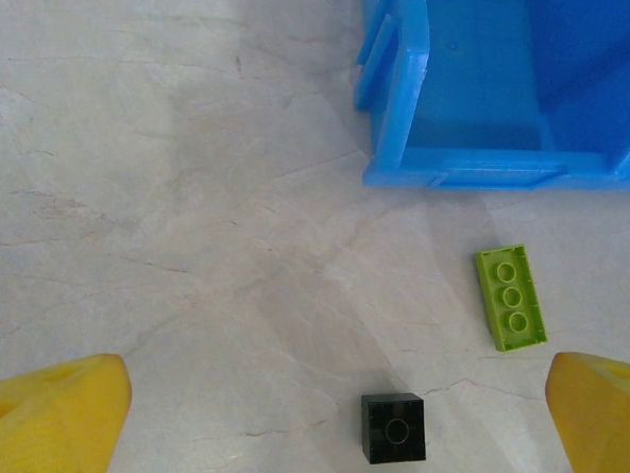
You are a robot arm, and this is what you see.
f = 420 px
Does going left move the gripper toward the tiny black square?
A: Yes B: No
B: No
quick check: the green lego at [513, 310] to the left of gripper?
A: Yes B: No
B: No
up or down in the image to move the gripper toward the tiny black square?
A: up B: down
B: down
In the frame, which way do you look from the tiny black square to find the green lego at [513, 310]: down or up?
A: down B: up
B: up
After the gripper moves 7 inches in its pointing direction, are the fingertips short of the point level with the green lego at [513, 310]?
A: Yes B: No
B: No
